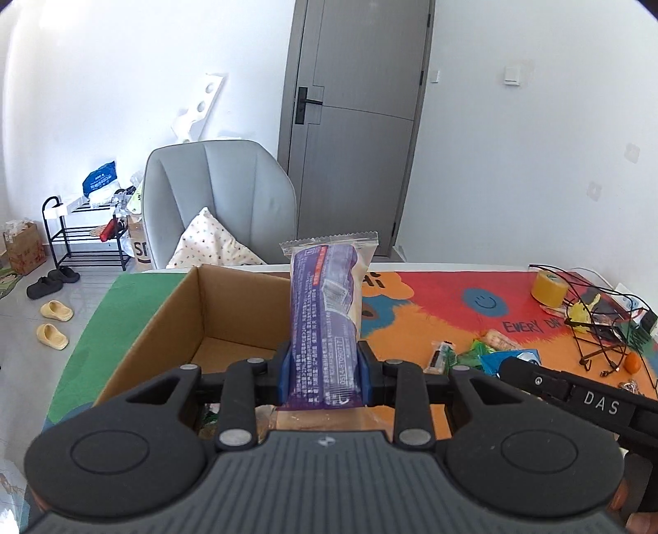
Does the photo show an open brown cardboard box?
yes
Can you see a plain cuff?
no
Tell me which of the point at (318, 26) and the point at (508, 234) is more distant from the lens.
the point at (318, 26)
hey which is further back, the point at (105, 289) or the long purple plastic-wrapped snack pack
the point at (105, 289)
